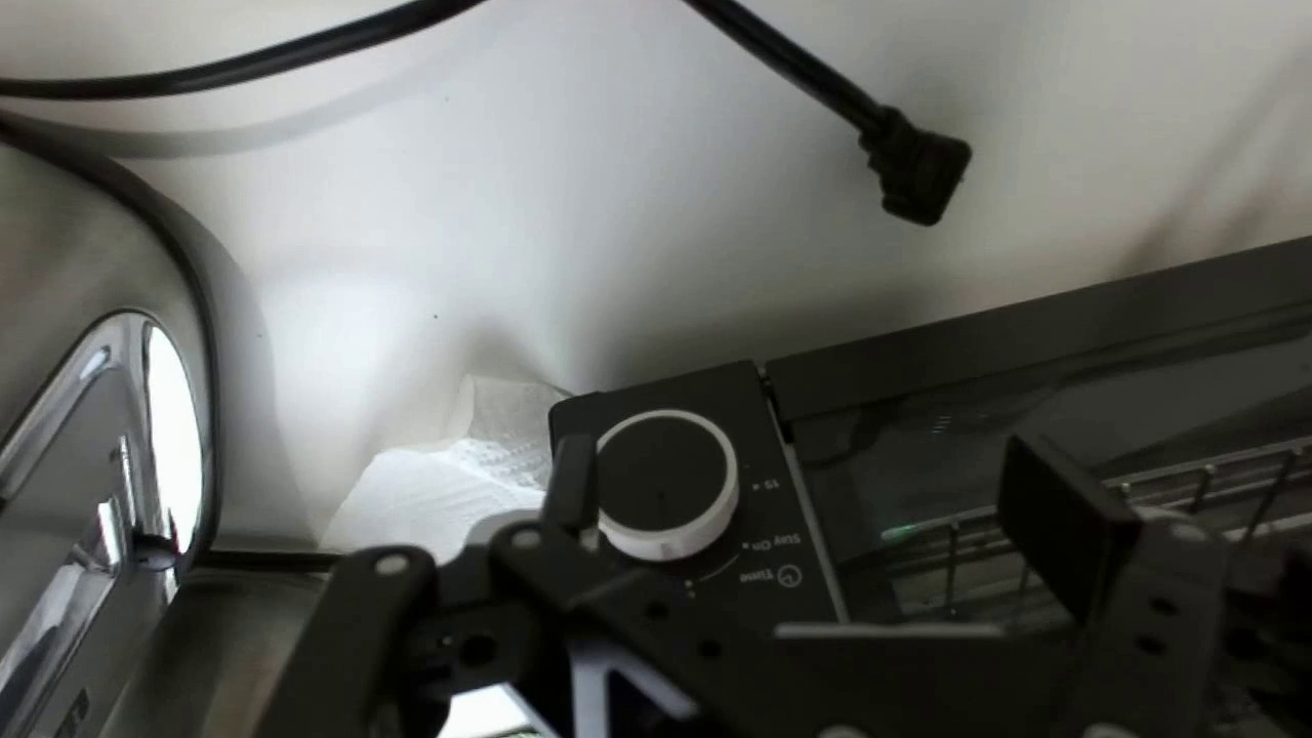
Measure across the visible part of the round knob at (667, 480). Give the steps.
True span ≈ 4.1 cm
Edges: (666, 409), (669, 560)
Span in pixels = √((669 − 666)² + (560 − 409)²) = 151 px
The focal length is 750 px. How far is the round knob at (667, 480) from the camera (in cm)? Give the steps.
Depth = focal length × true span ÷ span in pixels = 750 × 4.1 ÷ 151 = 20.4 cm
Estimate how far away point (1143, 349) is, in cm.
22.3
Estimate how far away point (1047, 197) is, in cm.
24.9
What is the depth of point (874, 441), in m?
0.217
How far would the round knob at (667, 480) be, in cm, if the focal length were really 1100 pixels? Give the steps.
Depth = focal length × true span ÷ span in pixels = 1100 × 4.1 ÷ 151 = 29.9 cm
